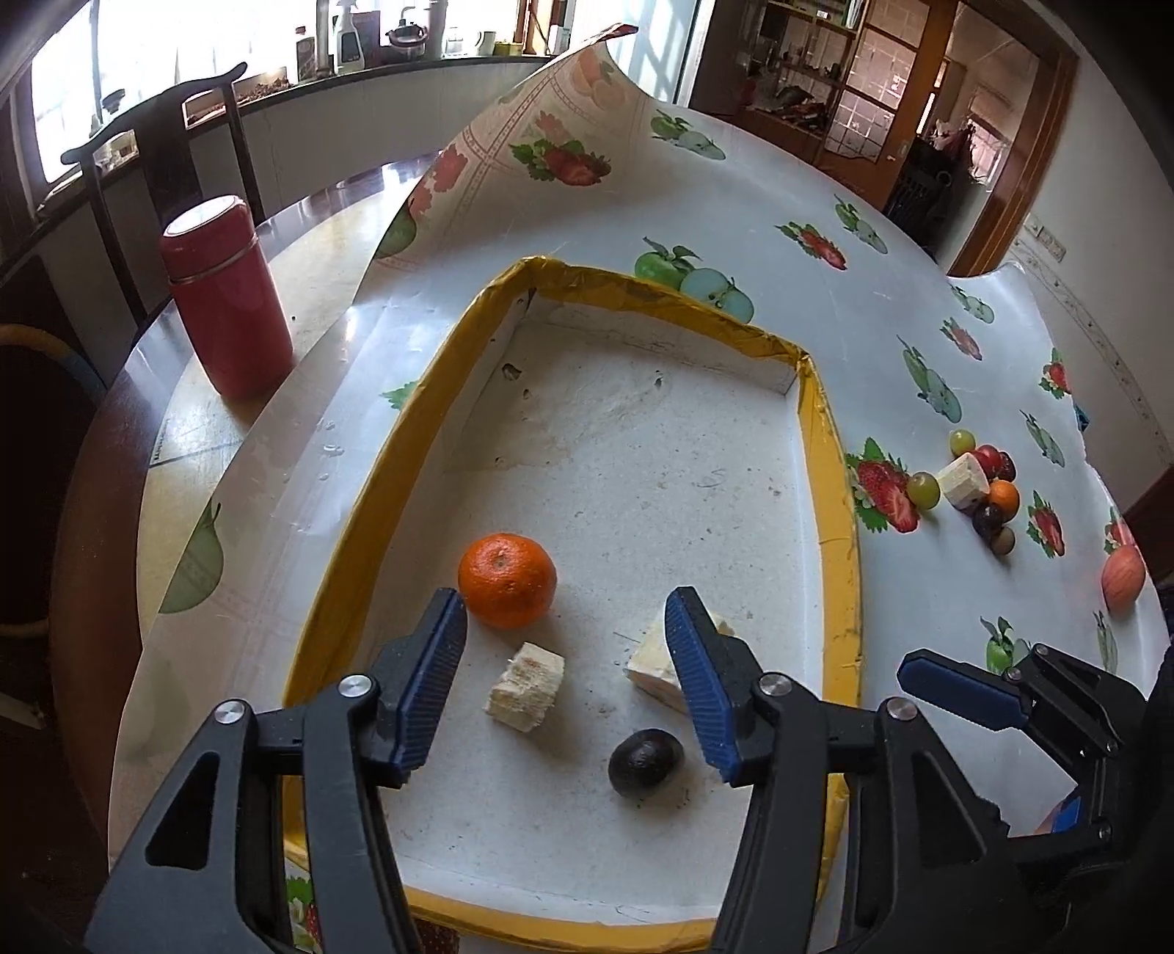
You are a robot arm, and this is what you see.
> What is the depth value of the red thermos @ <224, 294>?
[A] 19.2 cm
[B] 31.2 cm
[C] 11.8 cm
A
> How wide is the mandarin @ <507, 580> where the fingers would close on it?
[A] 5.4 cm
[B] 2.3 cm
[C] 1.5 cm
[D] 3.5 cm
D
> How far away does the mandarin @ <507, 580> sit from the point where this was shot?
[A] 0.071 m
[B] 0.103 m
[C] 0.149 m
C
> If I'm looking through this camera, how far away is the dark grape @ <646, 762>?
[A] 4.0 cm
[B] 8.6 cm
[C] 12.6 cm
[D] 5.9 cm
C
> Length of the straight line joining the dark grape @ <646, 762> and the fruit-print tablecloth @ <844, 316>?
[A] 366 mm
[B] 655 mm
A
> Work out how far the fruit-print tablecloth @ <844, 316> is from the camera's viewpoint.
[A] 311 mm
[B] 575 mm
A
